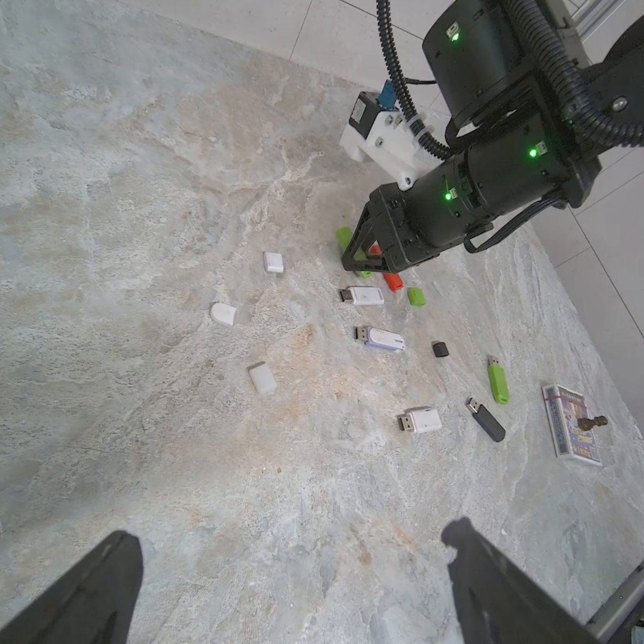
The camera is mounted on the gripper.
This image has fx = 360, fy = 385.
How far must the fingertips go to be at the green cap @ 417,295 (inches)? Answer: 14.0 inches.
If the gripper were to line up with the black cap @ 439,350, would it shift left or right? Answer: Right.
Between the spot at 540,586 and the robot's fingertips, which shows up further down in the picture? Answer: The spot at 540,586.
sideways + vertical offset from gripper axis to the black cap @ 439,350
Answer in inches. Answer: 6.2 inches to the right, 4.0 inches down.
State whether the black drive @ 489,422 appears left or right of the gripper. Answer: Right.
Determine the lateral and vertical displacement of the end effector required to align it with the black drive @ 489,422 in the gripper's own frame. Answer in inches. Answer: 8.1 inches to the right, 6.4 inches down.
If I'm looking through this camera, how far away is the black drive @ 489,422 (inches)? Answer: 15.2 inches.
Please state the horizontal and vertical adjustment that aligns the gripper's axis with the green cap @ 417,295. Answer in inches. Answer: 5.4 inches to the right, 2.3 inches down.
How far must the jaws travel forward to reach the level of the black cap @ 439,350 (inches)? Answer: 11.2 inches.
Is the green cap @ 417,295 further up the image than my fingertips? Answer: Yes.
